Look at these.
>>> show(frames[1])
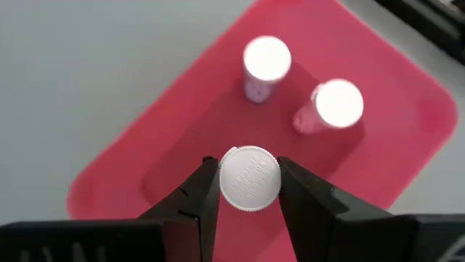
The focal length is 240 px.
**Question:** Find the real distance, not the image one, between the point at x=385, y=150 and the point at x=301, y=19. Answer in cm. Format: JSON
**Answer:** {"estimate_cm": 13.3}

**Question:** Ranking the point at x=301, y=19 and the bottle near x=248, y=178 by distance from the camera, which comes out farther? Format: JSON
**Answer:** {"estimate": "point at x=301, y=19"}

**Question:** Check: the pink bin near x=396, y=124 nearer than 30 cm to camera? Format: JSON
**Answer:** {"estimate": true}

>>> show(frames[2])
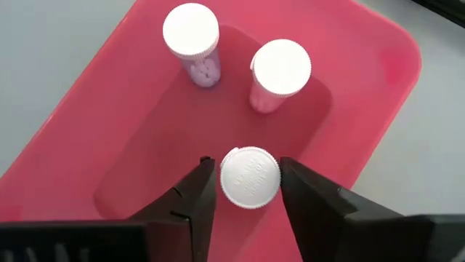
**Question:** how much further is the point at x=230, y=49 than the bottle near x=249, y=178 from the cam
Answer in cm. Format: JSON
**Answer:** {"estimate_cm": 7.5}

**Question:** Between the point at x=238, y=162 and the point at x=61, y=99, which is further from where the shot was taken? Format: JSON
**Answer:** {"estimate": "point at x=61, y=99"}

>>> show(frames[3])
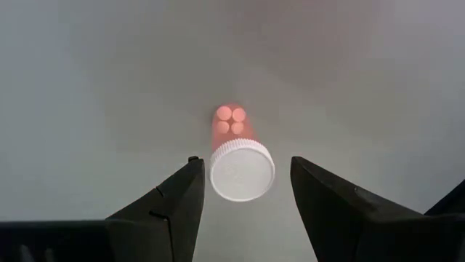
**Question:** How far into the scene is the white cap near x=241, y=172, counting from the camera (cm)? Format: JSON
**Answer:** {"estimate_cm": 9.4}

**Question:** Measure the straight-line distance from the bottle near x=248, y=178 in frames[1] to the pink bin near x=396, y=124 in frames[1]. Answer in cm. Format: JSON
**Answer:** {"estimate_cm": 16.0}

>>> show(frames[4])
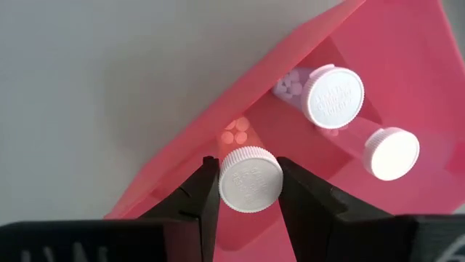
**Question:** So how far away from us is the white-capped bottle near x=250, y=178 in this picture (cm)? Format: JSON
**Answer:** {"estimate_cm": 9.4}

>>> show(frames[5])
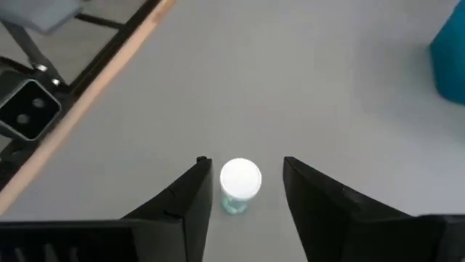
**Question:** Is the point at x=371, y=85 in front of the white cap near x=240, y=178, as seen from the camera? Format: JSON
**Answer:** {"estimate": false}

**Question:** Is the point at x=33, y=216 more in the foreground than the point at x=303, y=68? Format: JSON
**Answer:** {"estimate": true}

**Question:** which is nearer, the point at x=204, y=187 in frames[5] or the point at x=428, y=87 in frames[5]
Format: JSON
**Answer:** {"estimate": "point at x=204, y=187 in frames[5]"}

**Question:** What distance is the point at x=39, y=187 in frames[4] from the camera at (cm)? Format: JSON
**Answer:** {"estimate_cm": 16.2}

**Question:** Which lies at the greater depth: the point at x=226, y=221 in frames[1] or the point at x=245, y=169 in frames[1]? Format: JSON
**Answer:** {"estimate": "point at x=226, y=221 in frames[1]"}

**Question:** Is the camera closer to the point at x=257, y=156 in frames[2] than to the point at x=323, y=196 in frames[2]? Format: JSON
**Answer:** {"estimate": false}

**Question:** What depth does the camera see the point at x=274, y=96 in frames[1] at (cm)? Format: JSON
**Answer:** {"estimate_cm": 20.1}

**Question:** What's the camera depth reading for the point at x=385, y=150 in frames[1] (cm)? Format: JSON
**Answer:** {"estimate_cm": 19.2}

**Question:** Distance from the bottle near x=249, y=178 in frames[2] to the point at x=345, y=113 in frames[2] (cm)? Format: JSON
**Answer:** {"estimate_cm": 10.6}

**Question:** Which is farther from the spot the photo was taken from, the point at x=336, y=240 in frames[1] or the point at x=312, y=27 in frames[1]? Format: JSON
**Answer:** {"estimate": "point at x=312, y=27 in frames[1]"}

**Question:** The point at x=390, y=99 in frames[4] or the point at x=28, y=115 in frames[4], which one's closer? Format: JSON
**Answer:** {"estimate": "point at x=28, y=115 in frames[4]"}

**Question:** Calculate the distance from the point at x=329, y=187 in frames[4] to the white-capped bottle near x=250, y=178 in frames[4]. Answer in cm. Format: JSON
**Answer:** {"estimate_cm": 3.0}

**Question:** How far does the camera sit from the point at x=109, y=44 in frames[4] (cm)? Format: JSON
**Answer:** {"estimate_cm": 14.1}

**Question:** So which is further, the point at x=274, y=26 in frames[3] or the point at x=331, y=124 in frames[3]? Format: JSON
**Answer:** {"estimate": "point at x=331, y=124 in frames[3]"}

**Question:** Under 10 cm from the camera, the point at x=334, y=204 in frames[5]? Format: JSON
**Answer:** {"estimate": true}

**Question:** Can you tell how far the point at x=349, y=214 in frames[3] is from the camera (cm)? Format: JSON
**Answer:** {"estimate_cm": 6.5}

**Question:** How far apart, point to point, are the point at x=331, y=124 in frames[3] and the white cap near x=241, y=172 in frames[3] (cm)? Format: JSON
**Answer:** {"estimate_cm": 8.6}

